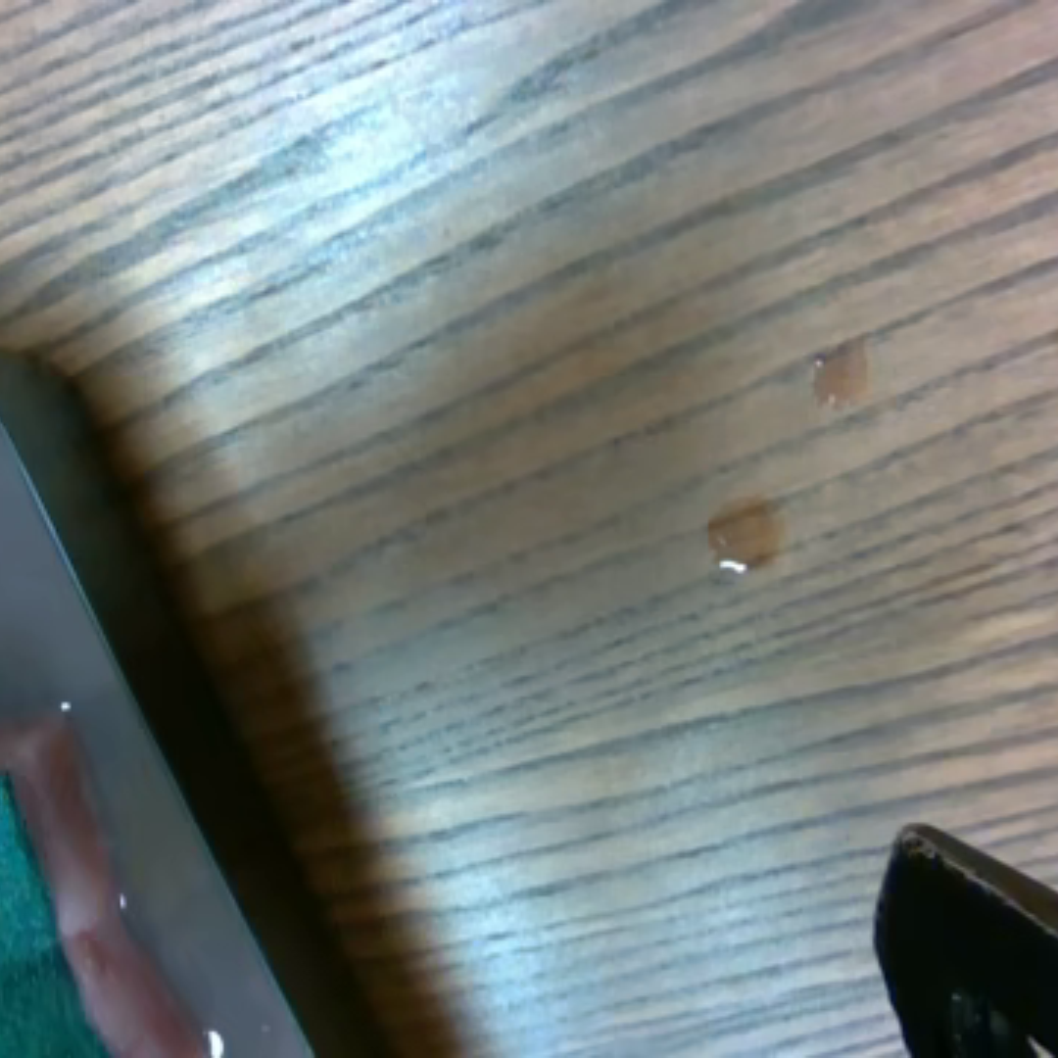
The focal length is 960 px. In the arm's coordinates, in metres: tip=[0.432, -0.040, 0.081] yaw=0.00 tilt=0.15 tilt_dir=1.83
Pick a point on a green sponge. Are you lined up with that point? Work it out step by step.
Green sponge: at (19, 1015)
Spot straight below the gripper: (437, 587)
Error right in the image ≈ -0.075 m
Error up in the image ≈ -0.075 m
Image right, in the arm's axes = (cos(yaw), sin(yaw)) = (cos(0.00), sin(0.00)) = (1.000, 0.000)
Image up, in the arm's axes = (-sin(yaw), cos(yaw)) = (0.000, 1.000)
Move = error right × image right + error up × image up = -0.075 × (1.000, 0.000) + (-0.075) × (0.000, 1.000) = (-0.075, -0.075) m
Goal = tip + move = (0.432, -0.040) + (-0.075, -0.075) = (0.357, -0.115) m
Length of the move = √((-0.075)² + (-0.075)²) = 0.106 m
Lined up (within 0.02 m)? 0.106 ≥ 0.02, so no
